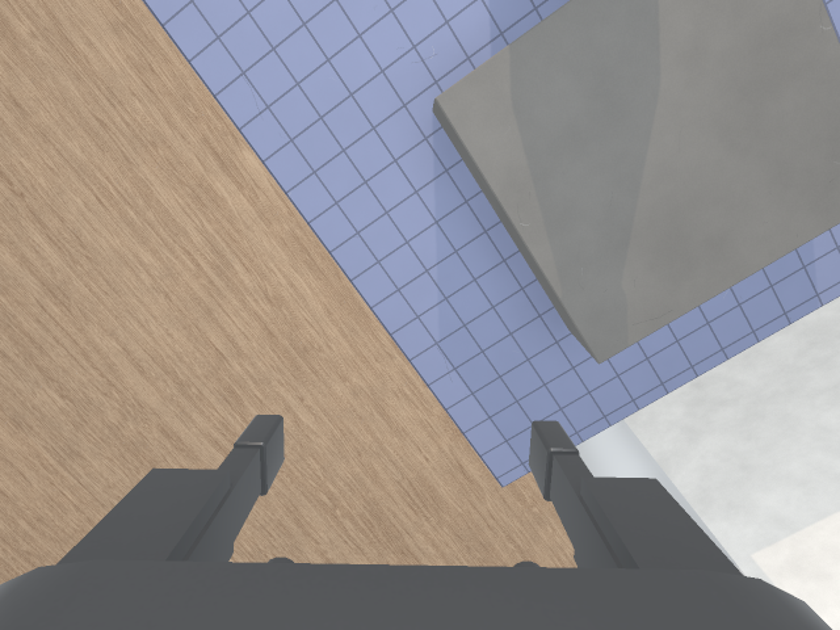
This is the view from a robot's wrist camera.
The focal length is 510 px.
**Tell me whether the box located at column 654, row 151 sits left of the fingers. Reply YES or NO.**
NO

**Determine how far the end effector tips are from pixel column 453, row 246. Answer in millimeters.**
213 mm

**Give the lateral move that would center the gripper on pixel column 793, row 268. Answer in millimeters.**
right by 262 mm

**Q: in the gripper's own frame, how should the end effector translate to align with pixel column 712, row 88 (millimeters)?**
right by 152 mm; up by 128 mm

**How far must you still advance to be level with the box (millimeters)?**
133 mm

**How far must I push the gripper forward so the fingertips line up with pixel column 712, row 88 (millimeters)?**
130 mm

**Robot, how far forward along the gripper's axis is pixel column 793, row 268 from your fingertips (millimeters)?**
203 mm

